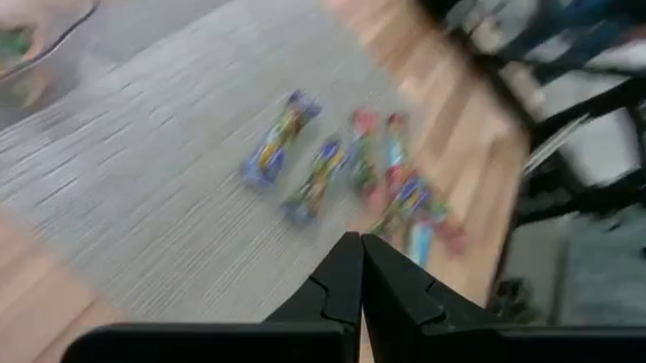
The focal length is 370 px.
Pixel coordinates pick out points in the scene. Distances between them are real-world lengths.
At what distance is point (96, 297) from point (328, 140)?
0.303 m

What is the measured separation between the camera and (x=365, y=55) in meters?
0.591

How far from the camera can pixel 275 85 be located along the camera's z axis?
47.1 cm

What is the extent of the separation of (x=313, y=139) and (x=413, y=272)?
0.402 meters

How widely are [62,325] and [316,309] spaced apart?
30.7 cm

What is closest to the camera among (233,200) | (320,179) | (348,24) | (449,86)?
(233,200)

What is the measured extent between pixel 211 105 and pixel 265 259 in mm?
181

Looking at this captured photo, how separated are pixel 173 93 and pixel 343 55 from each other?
273 mm

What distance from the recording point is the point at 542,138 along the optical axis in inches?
31.35

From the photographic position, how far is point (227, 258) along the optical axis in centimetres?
36.3

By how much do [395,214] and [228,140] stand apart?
235 mm

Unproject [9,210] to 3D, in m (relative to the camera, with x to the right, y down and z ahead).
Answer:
(-0.244, 0.022, 0.286)

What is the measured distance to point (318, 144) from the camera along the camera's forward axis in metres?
0.473

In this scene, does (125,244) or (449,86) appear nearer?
(125,244)

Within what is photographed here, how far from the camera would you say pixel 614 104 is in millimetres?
680

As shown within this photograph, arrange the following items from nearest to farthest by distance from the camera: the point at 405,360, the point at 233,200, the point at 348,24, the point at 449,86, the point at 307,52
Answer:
the point at 405,360, the point at 233,200, the point at 307,52, the point at 348,24, the point at 449,86

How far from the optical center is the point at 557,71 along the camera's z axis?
28.52 inches

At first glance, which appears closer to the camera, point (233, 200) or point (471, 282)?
point (233, 200)

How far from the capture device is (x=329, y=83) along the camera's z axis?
526 mm

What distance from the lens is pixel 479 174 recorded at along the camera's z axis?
66.5 cm

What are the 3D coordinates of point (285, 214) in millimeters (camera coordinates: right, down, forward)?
(-42, 38, 414)

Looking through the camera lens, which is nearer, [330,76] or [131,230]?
[131,230]

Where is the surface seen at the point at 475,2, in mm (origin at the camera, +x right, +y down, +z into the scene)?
(313, -367, 743)
